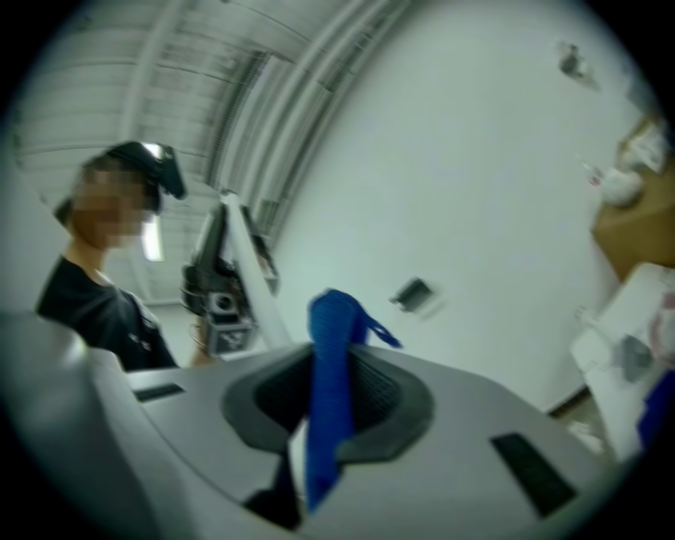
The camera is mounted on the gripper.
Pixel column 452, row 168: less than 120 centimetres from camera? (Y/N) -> Y
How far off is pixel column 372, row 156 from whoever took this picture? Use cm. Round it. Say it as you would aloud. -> ninety-five centimetres
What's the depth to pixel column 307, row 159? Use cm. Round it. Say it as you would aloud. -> one hundred forty-seven centimetres
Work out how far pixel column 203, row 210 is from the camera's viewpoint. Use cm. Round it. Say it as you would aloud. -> one hundred forty-seven centimetres
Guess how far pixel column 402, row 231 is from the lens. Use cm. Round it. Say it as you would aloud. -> eighty-four centimetres
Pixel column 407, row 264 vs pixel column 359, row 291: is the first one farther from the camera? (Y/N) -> N
